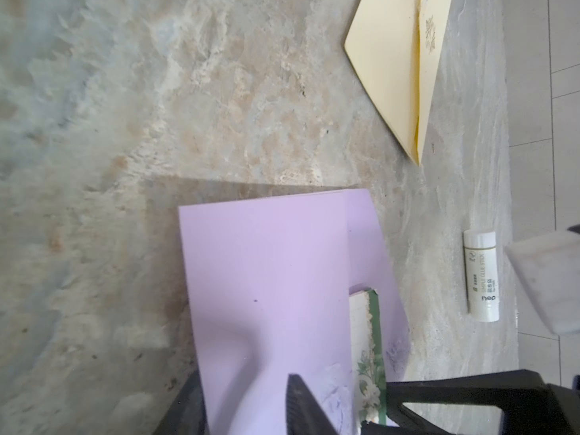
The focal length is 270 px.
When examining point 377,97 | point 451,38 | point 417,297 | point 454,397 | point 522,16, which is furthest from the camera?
point 522,16

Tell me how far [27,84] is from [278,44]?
0.335 ft

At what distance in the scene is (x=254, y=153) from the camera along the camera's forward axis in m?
0.116

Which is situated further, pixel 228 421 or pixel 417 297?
pixel 417 297

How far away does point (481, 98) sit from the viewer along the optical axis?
0.395m

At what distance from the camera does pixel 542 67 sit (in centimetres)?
54.1

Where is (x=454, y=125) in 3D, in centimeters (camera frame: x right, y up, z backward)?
(16.8, 8.9, -31.7)

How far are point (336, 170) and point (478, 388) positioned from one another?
0.130 meters

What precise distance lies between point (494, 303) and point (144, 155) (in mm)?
366

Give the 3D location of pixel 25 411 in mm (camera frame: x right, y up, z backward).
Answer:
(-68, -47, -56)

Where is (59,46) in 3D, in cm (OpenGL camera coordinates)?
(-6.5, 4.5, -6.7)

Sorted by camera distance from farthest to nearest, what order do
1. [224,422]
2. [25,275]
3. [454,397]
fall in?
1. [454,397]
2. [224,422]
3. [25,275]

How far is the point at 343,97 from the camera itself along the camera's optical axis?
16.7 cm

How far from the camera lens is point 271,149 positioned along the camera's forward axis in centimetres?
12.3

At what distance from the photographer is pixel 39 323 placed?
0.059 metres

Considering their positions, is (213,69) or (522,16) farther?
(522,16)

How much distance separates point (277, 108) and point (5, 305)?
11.8 cm

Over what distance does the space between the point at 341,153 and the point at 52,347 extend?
0.153m

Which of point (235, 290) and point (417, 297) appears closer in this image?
point (235, 290)

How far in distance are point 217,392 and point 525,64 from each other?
70.1 cm

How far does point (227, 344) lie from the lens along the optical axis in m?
0.092

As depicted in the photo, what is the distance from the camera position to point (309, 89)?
14.5 cm

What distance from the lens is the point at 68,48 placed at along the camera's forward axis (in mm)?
69
